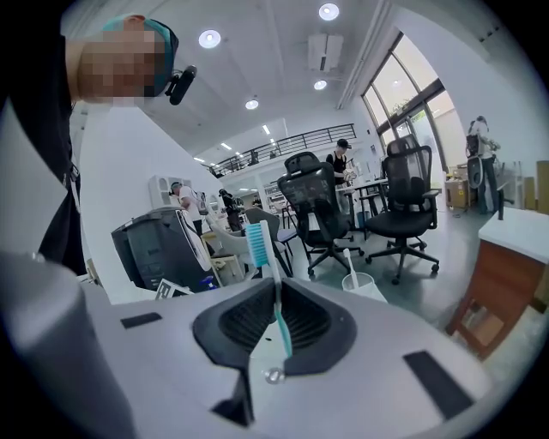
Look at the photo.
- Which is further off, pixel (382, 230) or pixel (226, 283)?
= pixel (226, 283)
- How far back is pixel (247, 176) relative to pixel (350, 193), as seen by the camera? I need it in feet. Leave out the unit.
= 16.5
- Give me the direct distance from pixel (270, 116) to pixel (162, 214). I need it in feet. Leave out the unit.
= 21.2
